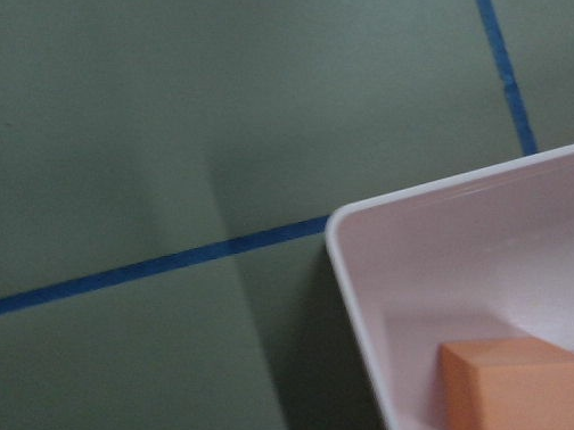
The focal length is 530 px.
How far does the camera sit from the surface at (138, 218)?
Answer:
It's roughly 34.2 cm from the lens.
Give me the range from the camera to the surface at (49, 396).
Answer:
I'd estimate 33.5 cm.
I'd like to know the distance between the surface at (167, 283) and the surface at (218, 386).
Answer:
About 7.3 cm.
